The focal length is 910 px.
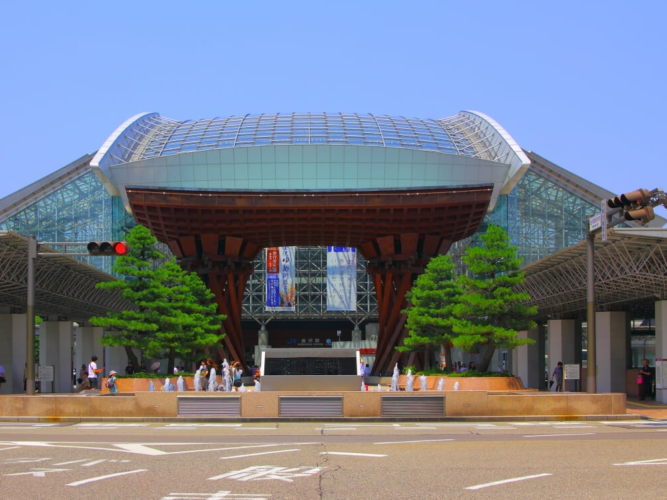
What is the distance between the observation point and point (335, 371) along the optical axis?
3648cm

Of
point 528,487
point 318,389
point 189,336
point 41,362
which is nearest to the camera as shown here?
point 528,487

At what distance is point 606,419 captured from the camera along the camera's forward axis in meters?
28.2

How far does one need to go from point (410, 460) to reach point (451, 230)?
43.3m

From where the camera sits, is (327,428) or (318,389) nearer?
(327,428)

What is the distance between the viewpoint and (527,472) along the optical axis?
1442 cm

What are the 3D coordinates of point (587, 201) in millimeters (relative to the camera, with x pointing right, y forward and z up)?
(20089, 72220, 3861)

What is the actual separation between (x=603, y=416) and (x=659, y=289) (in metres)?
12.7

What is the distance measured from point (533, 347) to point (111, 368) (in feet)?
113

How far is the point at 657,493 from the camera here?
1212cm

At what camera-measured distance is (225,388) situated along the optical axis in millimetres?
42397

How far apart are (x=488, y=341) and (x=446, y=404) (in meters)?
13.5

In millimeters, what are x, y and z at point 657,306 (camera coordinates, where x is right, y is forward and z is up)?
(14071, 39702, -2437)

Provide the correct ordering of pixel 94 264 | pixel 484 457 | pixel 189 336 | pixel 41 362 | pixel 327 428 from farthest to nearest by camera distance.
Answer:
pixel 94 264
pixel 41 362
pixel 189 336
pixel 327 428
pixel 484 457

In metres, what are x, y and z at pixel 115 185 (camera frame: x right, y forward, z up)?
(-15.36, 63.42, 4.51)

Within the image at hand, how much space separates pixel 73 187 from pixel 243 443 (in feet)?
199

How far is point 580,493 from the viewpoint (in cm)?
1220

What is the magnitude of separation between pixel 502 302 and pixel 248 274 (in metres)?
24.5

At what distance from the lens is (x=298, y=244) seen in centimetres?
6533

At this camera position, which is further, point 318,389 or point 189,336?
point 189,336

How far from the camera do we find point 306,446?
743 inches

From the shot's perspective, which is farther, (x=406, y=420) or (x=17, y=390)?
(x=17, y=390)

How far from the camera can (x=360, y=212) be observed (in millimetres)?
55646
